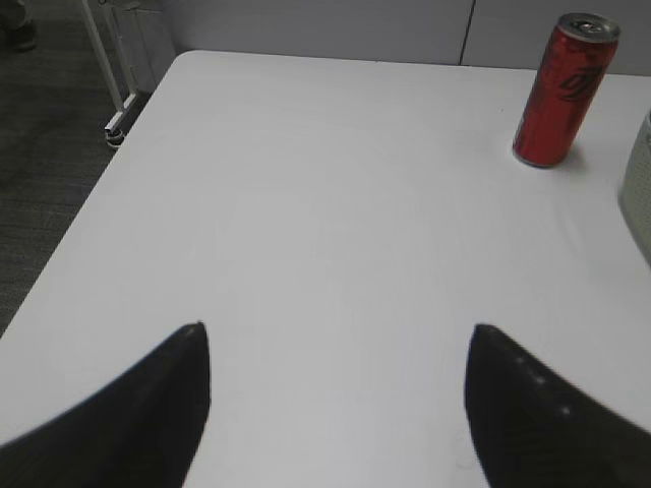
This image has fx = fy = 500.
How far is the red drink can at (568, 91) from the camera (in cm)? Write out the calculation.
Actual size ≈ 5.5 cm
Edge pixels: (536, 76), (590, 102)
Apparent size = sqrt((590 - 536)^2 + (102 - 76)^2) = 60 px
Distance = focal length * actual size / apparent size = 500 * 5.5 / 60 = 45.8 cm
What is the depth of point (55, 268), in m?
0.440
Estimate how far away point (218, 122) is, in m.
0.588
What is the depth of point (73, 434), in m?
0.074
